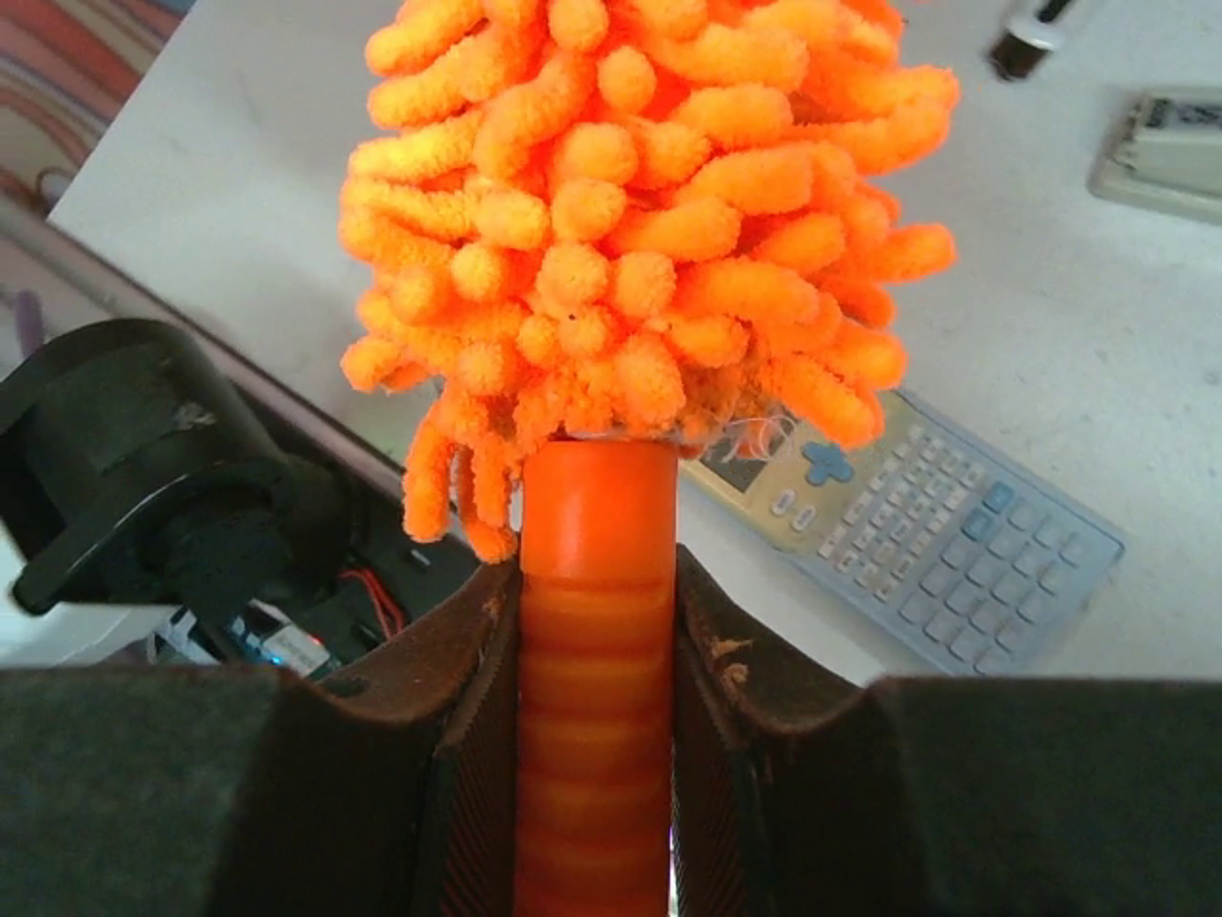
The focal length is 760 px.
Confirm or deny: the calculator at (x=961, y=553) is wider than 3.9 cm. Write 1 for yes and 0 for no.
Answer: 1
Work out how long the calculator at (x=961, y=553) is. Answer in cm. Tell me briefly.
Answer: The real-world length of the calculator at (x=961, y=553) comes to approximately 12.5 cm.
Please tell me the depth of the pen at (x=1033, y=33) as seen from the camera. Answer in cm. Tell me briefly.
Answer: Along the camera's viewing axis, the pen at (x=1033, y=33) is 31.7 cm out.
